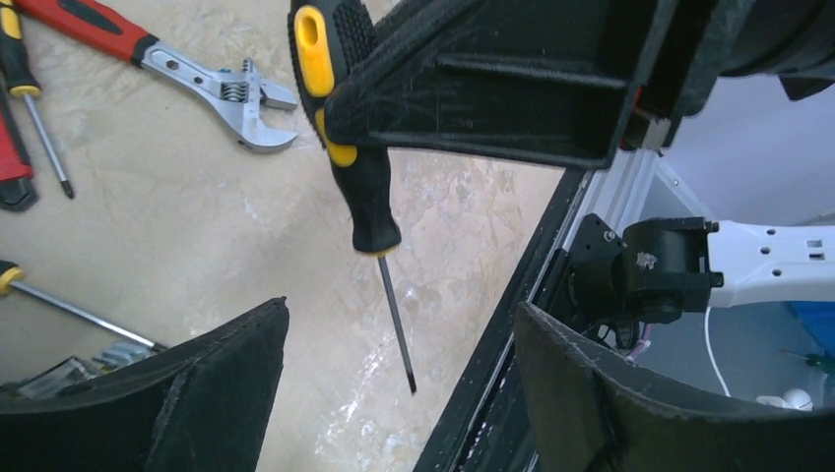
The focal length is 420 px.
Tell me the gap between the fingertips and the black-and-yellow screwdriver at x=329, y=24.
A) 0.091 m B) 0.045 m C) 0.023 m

A

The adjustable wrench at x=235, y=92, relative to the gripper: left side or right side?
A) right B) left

B

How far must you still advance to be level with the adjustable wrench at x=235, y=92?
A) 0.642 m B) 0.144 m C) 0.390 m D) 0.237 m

D

